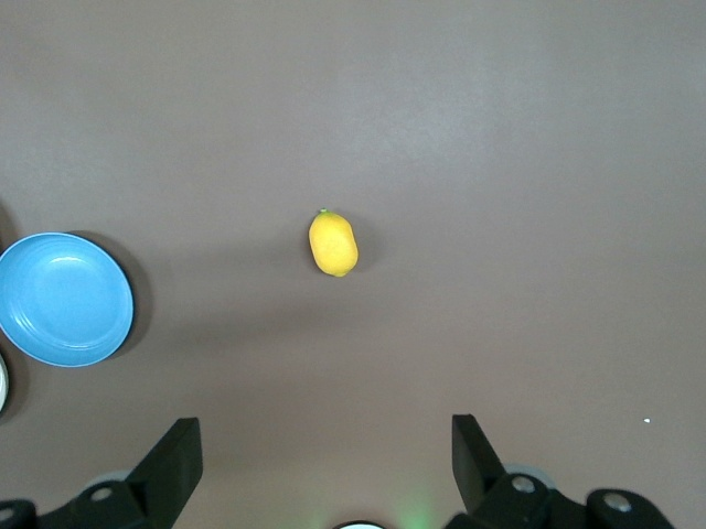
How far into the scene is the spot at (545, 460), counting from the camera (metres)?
The spot at (545, 460) has a depth from the camera of 0.680 metres.
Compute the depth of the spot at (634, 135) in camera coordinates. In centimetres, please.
Relative to the camera, the spot at (634, 135) sits at a depth of 57.6 centimetres.
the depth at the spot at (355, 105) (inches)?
The camera sees the spot at (355, 105) at a depth of 22.4 inches.
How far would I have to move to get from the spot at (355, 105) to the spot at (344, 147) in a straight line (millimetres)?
The straight-line distance between the spot at (355, 105) and the spot at (344, 147) is 56 millimetres.
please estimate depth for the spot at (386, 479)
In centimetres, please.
Relative to the camera, the spot at (386, 479) sits at a depth of 68.7 centimetres.
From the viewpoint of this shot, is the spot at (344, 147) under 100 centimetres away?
Yes
